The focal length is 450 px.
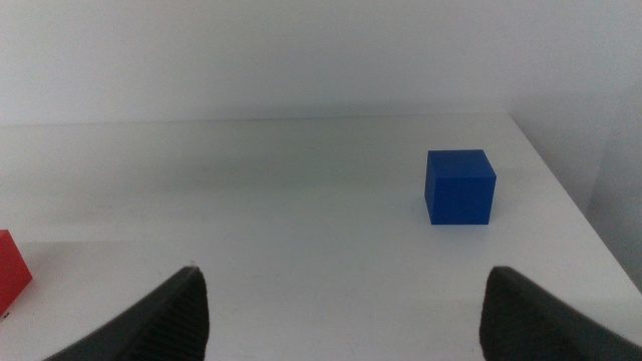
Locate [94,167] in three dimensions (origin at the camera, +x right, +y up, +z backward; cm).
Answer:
(-26.6, 1.4, -53.5)

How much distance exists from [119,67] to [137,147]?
0.429 ft

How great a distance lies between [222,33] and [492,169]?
1.264 ft

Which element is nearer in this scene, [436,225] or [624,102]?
[436,225]

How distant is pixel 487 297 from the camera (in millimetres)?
115

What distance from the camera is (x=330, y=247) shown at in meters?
0.400

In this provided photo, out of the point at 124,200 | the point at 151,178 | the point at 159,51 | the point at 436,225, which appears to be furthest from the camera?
the point at 159,51

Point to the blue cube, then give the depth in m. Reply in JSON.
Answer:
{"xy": [460, 188], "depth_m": 0.391}

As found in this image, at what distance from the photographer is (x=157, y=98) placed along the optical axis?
64.5cm

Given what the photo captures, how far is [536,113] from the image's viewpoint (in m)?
0.624

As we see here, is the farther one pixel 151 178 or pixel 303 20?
pixel 303 20

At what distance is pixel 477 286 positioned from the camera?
0.350m

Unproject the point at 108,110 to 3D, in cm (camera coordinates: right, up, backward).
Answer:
(-30.7, 9.9, -65.9)

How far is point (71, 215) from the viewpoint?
0.453m

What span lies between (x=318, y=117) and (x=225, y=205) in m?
0.235

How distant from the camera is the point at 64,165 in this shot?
0.540 m

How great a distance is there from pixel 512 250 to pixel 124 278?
0.323m

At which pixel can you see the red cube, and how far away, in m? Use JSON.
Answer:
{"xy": [10, 270], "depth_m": 0.347}

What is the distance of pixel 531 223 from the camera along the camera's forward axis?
1.365ft
